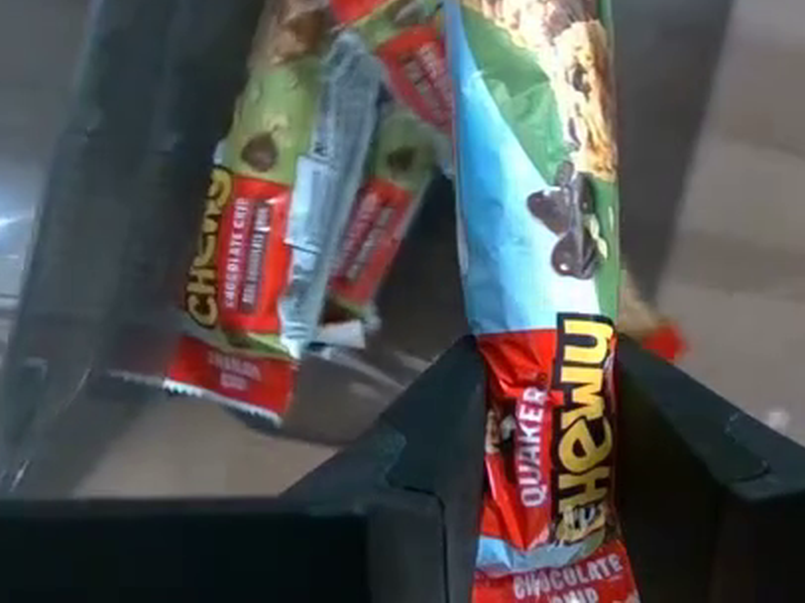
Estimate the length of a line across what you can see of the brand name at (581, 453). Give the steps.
Actual span ≈ 3.3 cm
Edges: (580, 540), (584, 316)
Span in the image = √((584 - 580)² + (540 - 316)²) = 224 px
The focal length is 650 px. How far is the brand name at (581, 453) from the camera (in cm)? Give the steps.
Depth = focal length · actual span / span in the image = 650 · 3.3 / 224 = 9.6 cm
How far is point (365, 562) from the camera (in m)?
0.035
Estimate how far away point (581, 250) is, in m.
0.092
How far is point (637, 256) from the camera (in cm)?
18.9
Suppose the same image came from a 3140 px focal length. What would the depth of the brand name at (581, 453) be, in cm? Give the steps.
Depth = focal length · actual span / span in the image = 3140 · 3.3 / 224 = 46.3 cm
